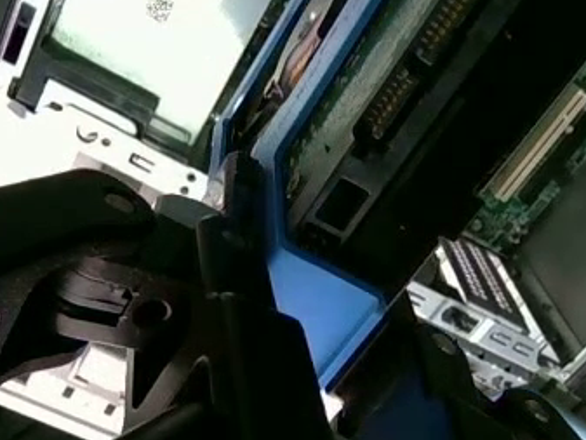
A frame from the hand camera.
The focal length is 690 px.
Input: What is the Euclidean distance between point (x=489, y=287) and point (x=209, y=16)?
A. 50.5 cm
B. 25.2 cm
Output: B.
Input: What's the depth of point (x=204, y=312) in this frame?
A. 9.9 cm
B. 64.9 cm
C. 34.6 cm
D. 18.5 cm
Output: A.
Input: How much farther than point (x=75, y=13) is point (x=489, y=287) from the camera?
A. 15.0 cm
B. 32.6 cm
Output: A.
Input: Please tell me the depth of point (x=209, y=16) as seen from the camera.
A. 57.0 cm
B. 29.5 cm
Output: B.
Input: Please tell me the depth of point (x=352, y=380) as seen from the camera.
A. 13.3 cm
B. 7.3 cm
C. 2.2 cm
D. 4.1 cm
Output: A.
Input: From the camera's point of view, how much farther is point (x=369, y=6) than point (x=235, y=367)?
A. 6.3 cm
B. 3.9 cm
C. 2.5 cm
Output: A.
